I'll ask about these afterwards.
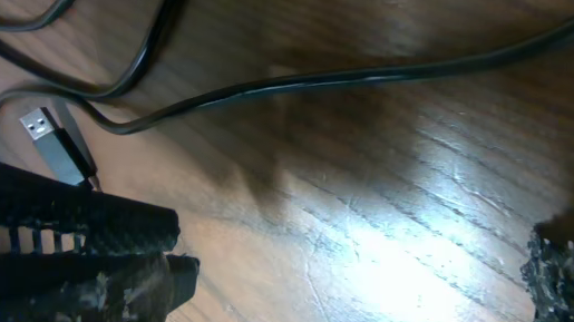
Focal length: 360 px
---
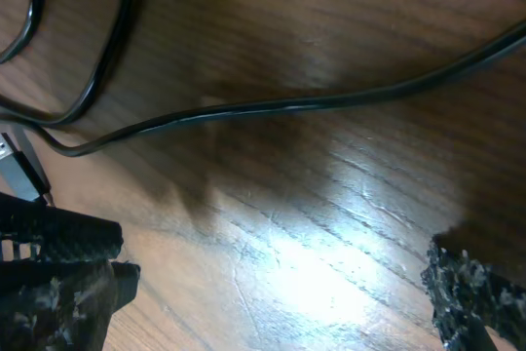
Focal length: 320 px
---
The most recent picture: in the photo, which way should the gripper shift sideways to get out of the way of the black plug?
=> right
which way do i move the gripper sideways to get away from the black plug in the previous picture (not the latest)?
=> right
